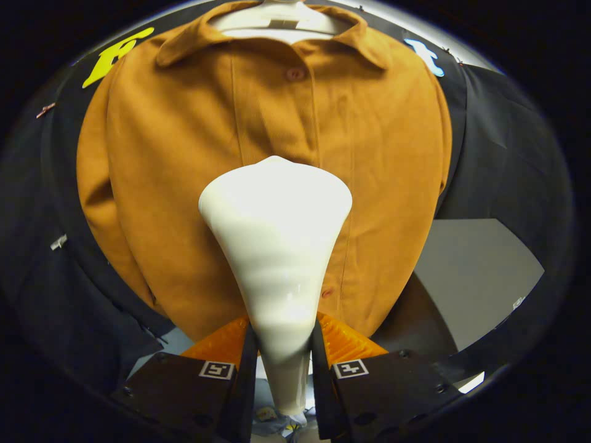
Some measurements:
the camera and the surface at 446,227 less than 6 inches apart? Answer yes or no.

No.

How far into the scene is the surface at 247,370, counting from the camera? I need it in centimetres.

6.5 centimetres.

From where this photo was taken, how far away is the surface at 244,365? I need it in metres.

0.069 metres.

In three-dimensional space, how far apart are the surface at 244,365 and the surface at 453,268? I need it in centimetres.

26.6 centimetres.

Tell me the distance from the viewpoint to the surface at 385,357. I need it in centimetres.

6.3 centimetres.

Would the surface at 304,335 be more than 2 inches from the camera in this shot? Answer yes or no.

Yes.

